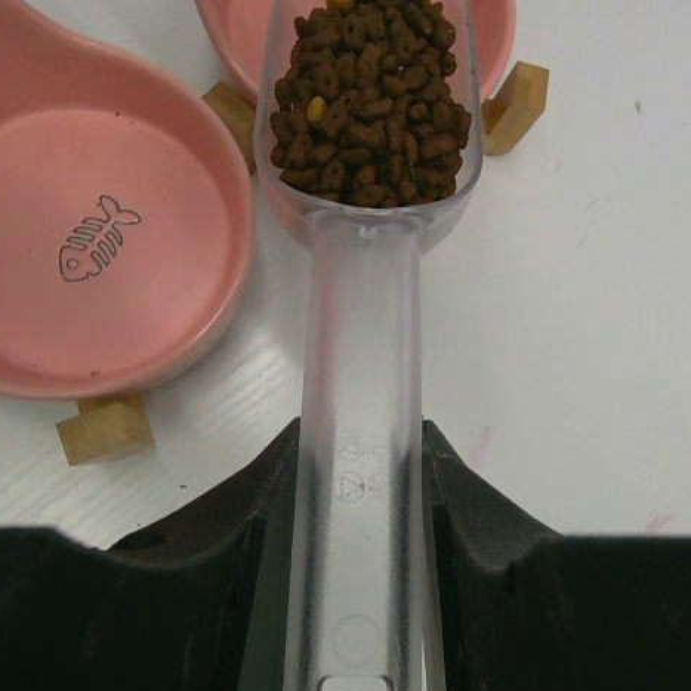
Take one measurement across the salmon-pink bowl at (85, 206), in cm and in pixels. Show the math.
Actual span ≈ 12.6 cm
Edges: (83, 37), (83, 397)
Span in pixels = 397 − 37 = 360 px
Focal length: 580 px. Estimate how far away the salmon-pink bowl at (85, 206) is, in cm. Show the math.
Distance = focal length × actual span / span in pixels = 580 × 12.6 / 360 = 20.3 cm
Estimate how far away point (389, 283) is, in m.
0.131
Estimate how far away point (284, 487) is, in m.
0.100
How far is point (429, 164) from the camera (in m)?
0.148
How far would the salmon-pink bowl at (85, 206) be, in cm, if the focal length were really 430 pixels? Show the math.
Distance = focal length × actual span / span in pixels = 430 × 12.6 / 360 = 15.1 cm
